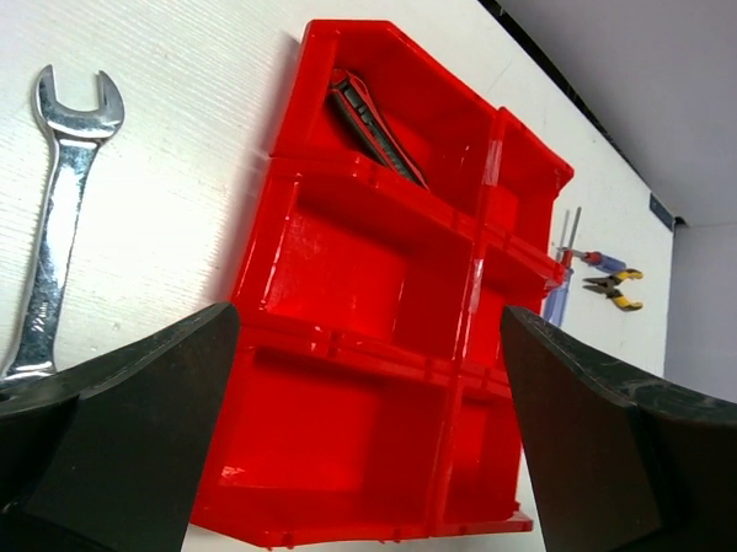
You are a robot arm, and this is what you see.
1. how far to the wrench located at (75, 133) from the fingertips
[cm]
25.1
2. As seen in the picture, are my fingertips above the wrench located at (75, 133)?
no
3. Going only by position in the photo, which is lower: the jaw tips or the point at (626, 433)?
the point at (626, 433)
